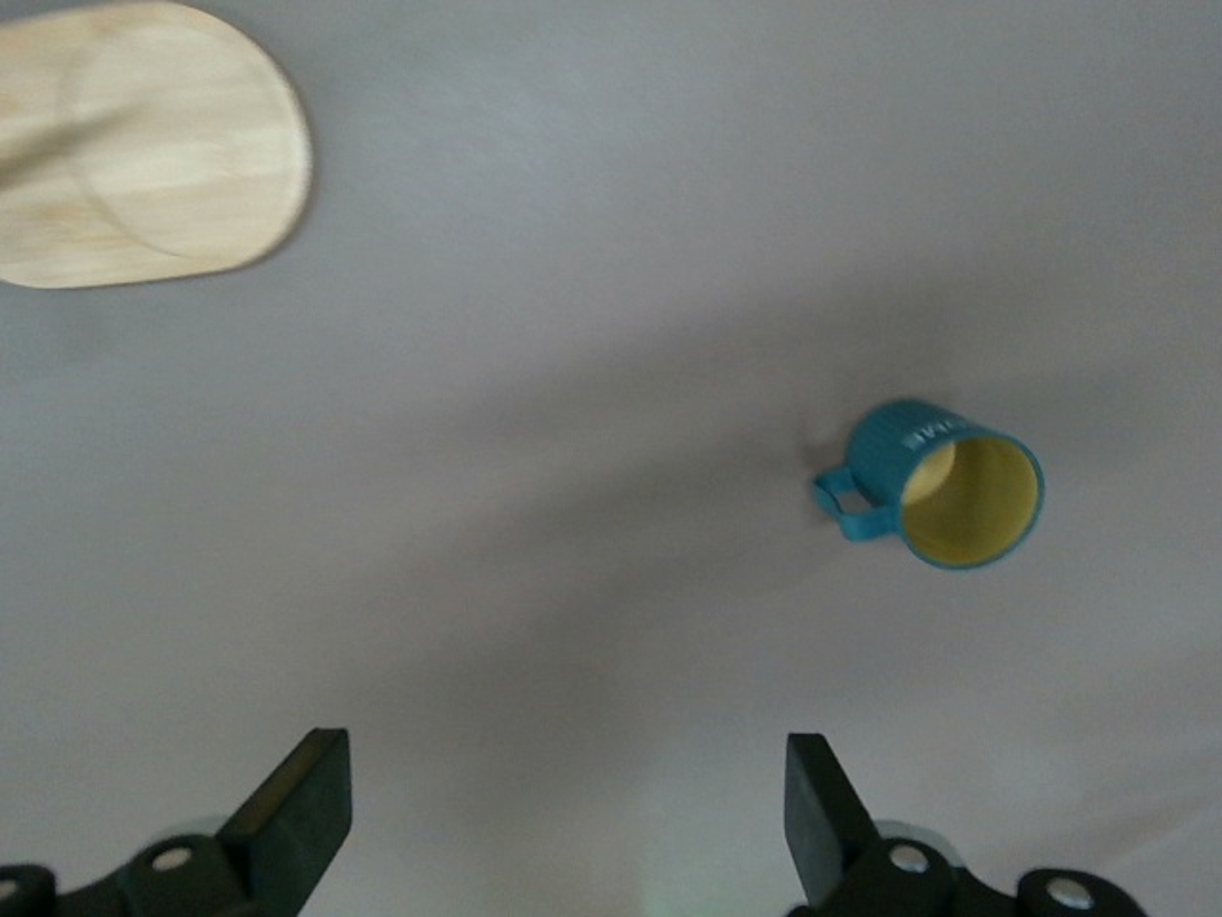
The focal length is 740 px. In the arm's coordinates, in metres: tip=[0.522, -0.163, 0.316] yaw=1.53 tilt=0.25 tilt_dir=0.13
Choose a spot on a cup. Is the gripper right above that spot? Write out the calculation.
Cup: at (951, 486)
Spot straight below the gripper: (577, 398)
Gap right in the picture ≈ 0.242 m
Gap up in the picture ≈ -0.060 m
Picture right, in the arm's axes = (cos(yaw), sin(yaw)) = (cos(1.53), sin(1.53)) = (0.041, 0.999)
Picture up, in the arm's axes = (-sin(yaw), cos(yaw)) = (-0.999, 0.041)
Move = gap right × picture right + gap up × picture up = 0.242 × (0.041, 0.999) + (-0.060) × (-0.999, 0.041) = (0.070, 0.239) m
Target = tip + move = (0.522, -0.163) + (0.070, 0.239) = (0.592, 0.076) m
Distance to move = √(0.070² + 0.239²) = 0.249 m
Lined up (within 0.02 m)? 0.249 ≥ 0.02, so no
